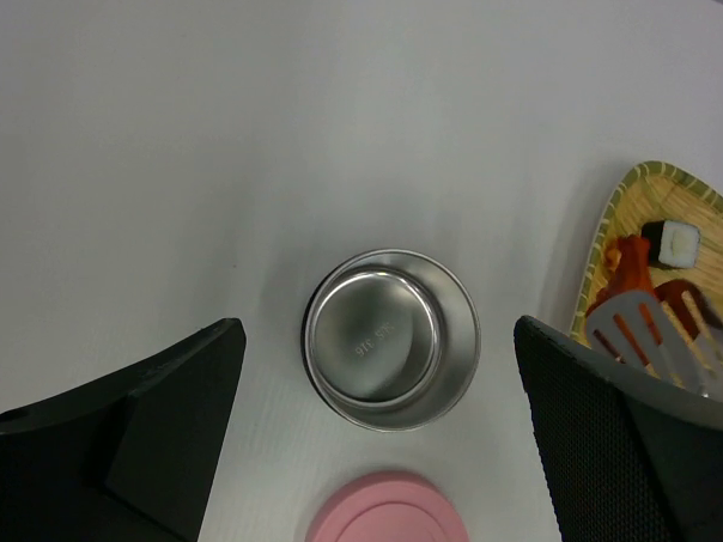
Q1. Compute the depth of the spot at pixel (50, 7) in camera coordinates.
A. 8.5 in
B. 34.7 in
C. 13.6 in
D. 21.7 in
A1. C

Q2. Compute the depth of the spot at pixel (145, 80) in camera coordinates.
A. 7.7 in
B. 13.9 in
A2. B

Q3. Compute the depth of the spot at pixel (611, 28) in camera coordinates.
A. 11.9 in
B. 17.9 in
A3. B

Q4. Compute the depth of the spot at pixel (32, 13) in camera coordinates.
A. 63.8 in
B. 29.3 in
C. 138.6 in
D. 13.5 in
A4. D

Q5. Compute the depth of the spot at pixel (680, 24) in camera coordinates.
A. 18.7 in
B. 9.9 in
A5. A

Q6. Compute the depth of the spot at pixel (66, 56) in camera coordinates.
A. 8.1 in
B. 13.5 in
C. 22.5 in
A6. B

